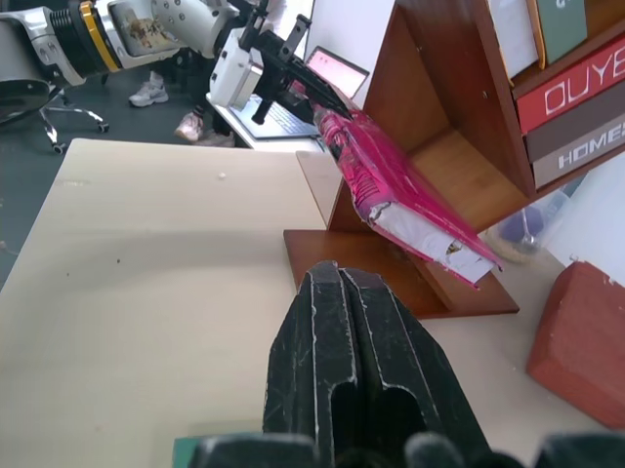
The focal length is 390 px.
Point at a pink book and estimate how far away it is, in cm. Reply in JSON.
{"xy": [394, 197], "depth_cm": 25.6}
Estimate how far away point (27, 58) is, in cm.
32.6
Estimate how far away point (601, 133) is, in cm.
33.5
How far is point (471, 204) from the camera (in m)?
0.413
